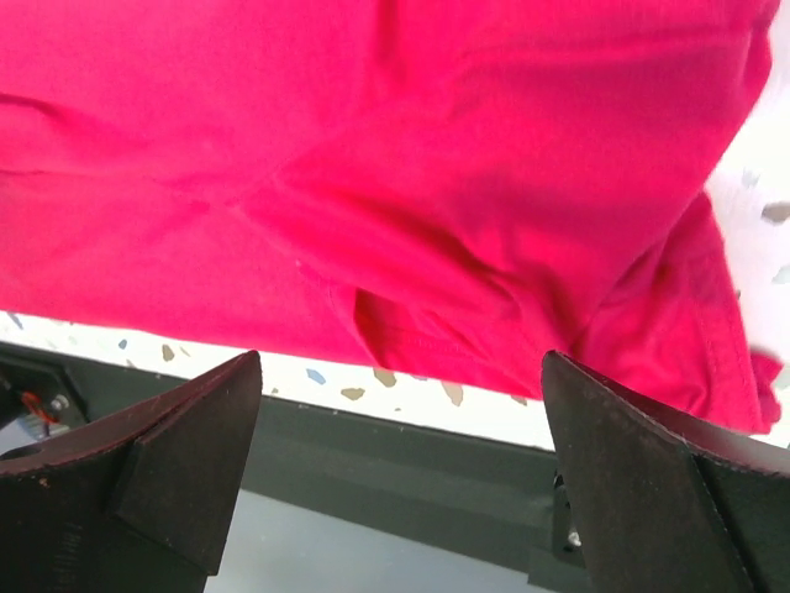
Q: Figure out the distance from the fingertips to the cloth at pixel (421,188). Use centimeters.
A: about 7.8 centimeters
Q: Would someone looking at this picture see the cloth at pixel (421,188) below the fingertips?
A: no
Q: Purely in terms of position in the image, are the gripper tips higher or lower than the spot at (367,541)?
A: higher
